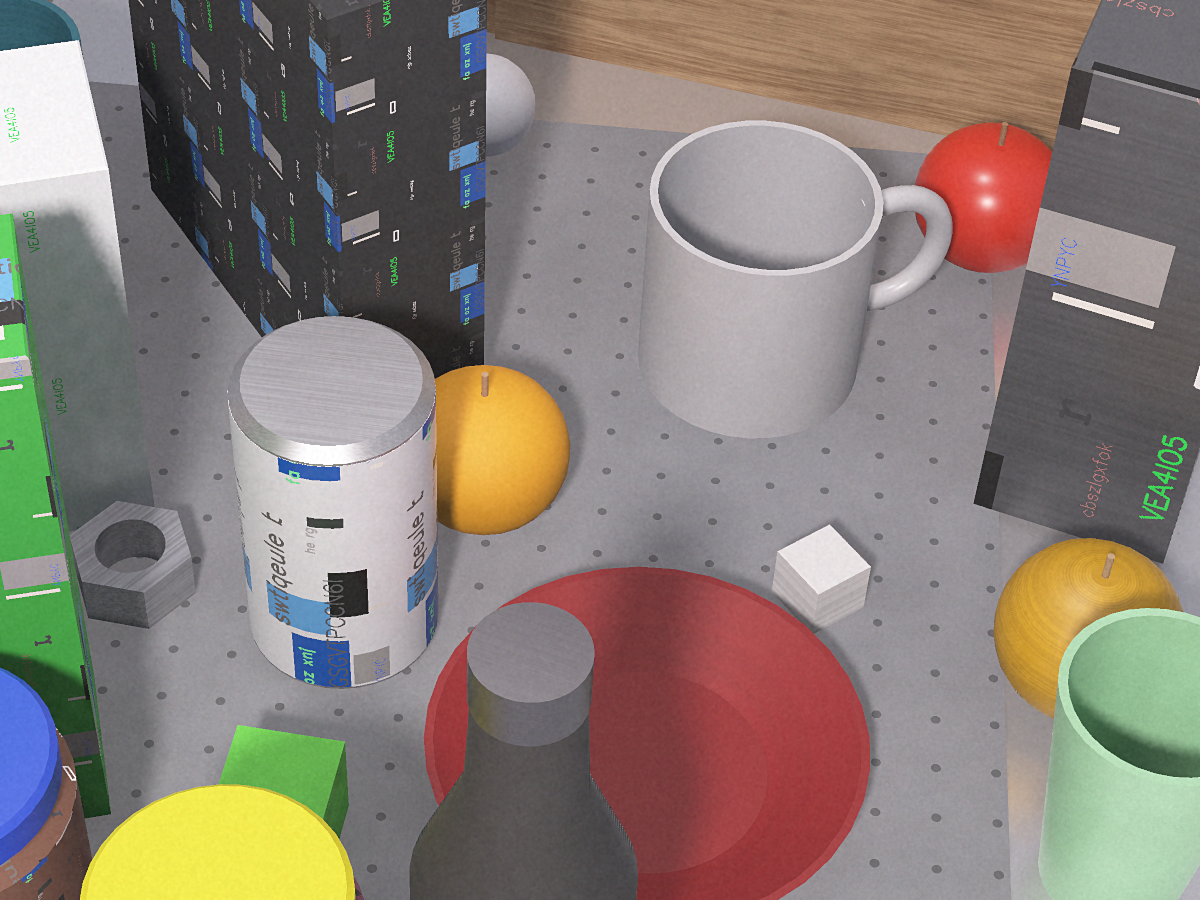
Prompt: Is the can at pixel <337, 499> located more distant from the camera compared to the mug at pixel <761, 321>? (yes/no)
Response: no

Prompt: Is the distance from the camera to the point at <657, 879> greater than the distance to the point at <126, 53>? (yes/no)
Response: no

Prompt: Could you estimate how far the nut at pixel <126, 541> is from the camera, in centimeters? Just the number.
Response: 89.3

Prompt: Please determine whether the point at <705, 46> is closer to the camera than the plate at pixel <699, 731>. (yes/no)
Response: no

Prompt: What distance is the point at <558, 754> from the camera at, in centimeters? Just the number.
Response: 59.5

